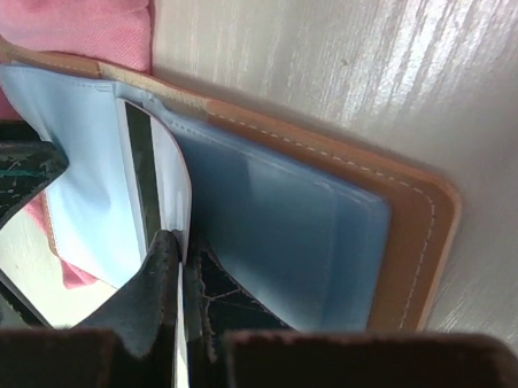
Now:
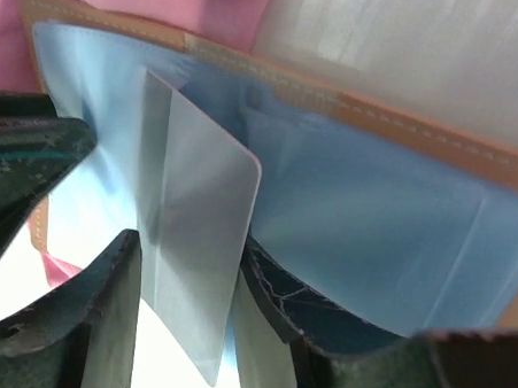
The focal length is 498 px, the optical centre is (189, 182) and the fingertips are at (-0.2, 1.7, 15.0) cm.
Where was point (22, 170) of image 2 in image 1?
out of view
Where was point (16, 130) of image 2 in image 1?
out of view
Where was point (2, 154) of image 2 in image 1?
out of view
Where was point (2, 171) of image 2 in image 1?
out of view
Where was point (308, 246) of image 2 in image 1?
[238, 246]
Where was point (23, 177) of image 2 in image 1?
out of view
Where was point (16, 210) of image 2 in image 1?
out of view
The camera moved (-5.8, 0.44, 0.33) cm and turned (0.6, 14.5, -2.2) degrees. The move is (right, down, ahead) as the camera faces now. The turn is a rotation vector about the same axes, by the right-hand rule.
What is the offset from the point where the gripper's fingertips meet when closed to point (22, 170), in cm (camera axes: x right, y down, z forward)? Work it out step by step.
Same point in image 1: out of view, so can't triangulate
Depth by eye ~ 14.5 cm
Right of the camera = (x - centre x) * depth / focal length = (22 - 189) * 14.5 / 498 = -4.9 cm
Down from the camera = (y - centre y) * depth / focal length = (170 - 182) * 14.5 / 498 = -0.3 cm
From the fingertips = (right, down, depth) - fingertips = (-4.9, -0.3, 14.5) - (-0.2, 1.7, 15.0) = (-4.7, -2.0, -0.5) cm
Would the fingertips close on that exact spot? maybe
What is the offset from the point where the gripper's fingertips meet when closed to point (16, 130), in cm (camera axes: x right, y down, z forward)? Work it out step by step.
Same point in image 1: out of view, so can't triangulate
Depth by eye ~ 13.6 cm
Right of the camera = (x - centre x) * depth / focal length = (16 - 189) * 13.6 / 498 = -4.7 cm
Down from the camera = (y - centre y) * depth / focal length = (130 - 182) * 13.6 / 498 = -1.4 cm
From the fingertips = (right, down, depth) - fingertips = (-4.7, -1.4, 13.6) - (-0.2, 1.7, 15.0) = (-4.5, -3.1, -1.4) cm
Would the fingertips close on that exact spot? no
